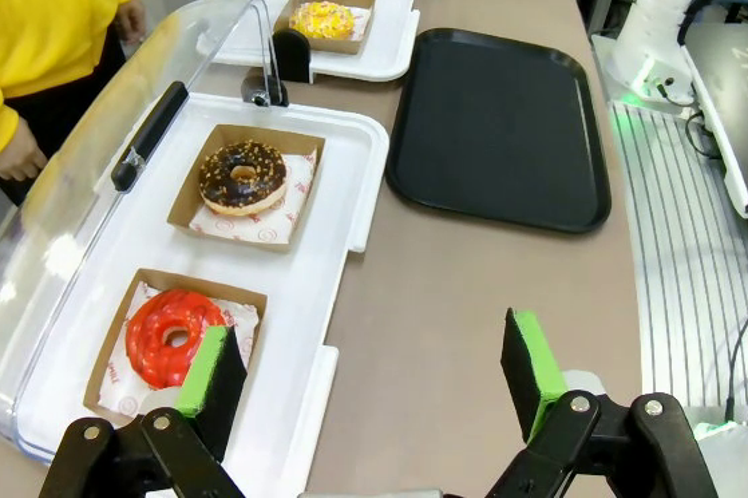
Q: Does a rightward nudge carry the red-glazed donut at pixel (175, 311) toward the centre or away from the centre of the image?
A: toward the centre
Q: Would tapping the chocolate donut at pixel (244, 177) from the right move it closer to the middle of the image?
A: no
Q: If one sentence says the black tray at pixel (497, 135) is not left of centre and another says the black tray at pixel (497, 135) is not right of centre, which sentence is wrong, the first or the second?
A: the second
